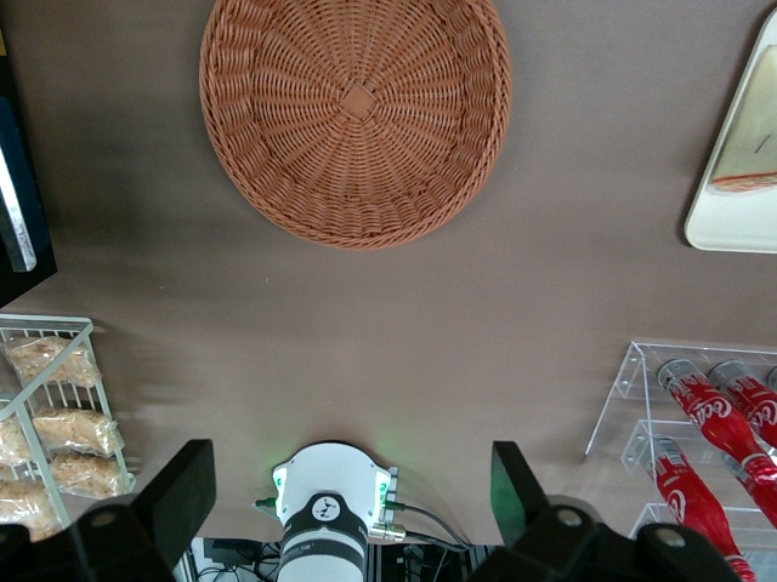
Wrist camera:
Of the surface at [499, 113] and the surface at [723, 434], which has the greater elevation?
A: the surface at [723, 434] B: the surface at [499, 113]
A: the surface at [723, 434]
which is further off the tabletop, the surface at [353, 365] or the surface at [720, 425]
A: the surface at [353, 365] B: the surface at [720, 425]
B: the surface at [720, 425]
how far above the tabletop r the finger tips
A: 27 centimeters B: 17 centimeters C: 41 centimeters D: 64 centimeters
C: 41 centimeters
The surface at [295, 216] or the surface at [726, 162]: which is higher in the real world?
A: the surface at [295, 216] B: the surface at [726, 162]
A: the surface at [295, 216]
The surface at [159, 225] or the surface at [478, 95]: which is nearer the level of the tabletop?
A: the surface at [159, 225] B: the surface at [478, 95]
A: the surface at [159, 225]
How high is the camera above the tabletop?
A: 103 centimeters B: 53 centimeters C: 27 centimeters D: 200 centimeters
B: 53 centimeters
